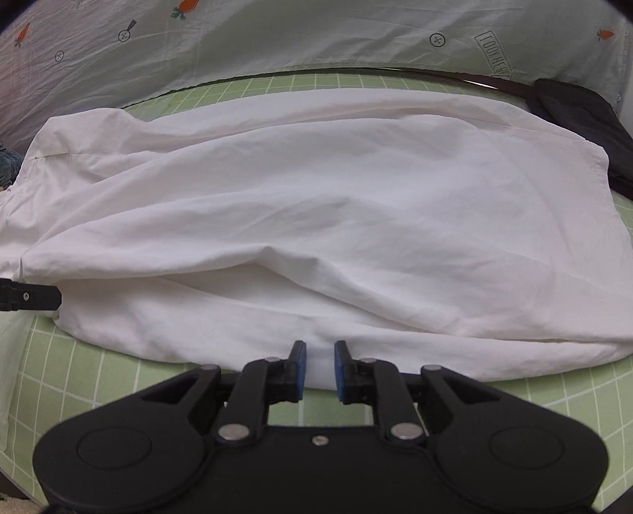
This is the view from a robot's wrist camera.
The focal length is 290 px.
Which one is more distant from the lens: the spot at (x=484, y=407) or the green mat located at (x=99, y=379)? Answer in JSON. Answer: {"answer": "green mat located at (x=99, y=379)"}
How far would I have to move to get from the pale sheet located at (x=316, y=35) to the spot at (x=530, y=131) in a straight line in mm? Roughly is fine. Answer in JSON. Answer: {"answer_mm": 391}
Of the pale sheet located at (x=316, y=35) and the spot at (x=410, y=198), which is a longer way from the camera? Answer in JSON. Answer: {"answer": "pale sheet located at (x=316, y=35)"}
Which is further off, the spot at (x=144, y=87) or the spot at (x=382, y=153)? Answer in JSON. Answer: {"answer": "spot at (x=144, y=87)"}
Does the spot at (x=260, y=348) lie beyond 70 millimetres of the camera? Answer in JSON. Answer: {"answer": true}
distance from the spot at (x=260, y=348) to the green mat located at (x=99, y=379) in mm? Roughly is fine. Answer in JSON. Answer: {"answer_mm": 141}
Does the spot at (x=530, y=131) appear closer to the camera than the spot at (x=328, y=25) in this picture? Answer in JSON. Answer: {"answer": true}
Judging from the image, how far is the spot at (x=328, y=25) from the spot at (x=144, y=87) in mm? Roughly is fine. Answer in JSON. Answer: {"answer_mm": 388}
